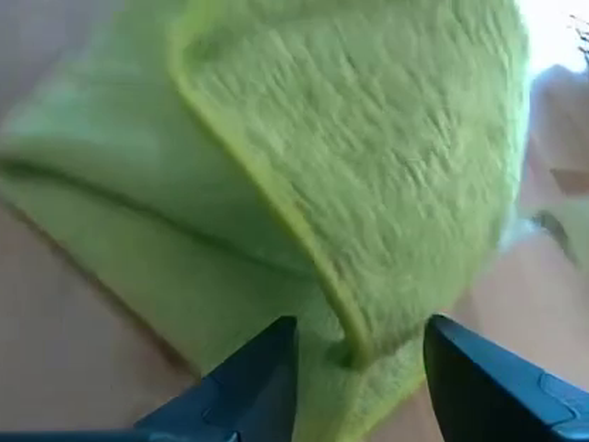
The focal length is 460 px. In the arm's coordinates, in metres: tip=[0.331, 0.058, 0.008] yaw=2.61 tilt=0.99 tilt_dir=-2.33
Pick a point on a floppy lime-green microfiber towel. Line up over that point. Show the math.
Floppy lime-green microfiber towel: pixel (262, 157)
Where the gripper would land: (363, 334)
Error right in the image ≈ -0.032 m
Error up in the image ≈ 0.025 m
Image right, in the arm's axes = (cos(yaw), sin(yaw)) = (cos(2.61), sin(2.61)) = (-0.862, 0.507)
Image up, in the arm's axes = (-sin(yaw), cos(yaw)) = (-0.507, -0.862)
Move = error right * image right + error up * image up = -0.032 * (-0.862, 0.507) + 0.025 * (-0.507, -0.862) = (0.015, -0.038) m
Goal = tip + move = (0.331, 0.058) + (0.015, -0.038) = (0.346, 0.020) m
Distance to move = sqrt(0.015^2 + (-0.038)^2) = 0.041 m
Already lined up (within 0.02 m)? 0.041 >= 0.02, so no
